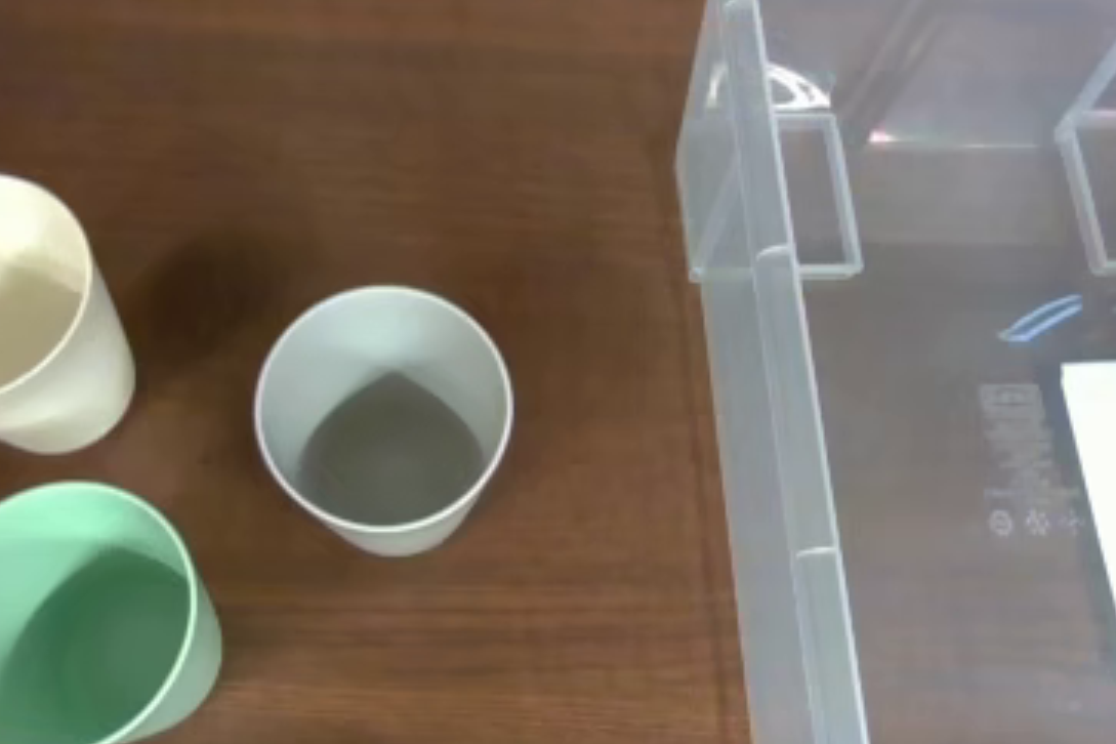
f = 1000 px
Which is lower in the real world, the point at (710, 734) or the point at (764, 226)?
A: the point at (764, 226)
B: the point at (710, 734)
B
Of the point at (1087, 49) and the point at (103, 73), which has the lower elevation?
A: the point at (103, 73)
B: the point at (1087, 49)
A
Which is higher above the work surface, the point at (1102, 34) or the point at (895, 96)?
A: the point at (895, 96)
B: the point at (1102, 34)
B
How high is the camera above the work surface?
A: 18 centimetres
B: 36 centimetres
B
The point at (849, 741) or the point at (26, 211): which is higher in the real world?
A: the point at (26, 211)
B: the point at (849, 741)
B
